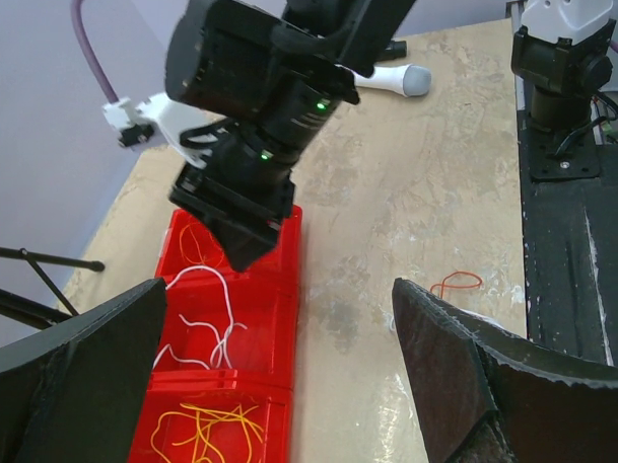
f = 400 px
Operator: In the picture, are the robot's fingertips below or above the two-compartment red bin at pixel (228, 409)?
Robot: In the picture, the robot's fingertips are above the two-compartment red bin at pixel (228, 409).
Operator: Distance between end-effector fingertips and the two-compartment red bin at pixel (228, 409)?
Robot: The two-compartment red bin at pixel (228, 409) is 35.3 centimeters away.
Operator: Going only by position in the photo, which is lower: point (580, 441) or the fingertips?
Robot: Point (580, 441) is lower in the photo.
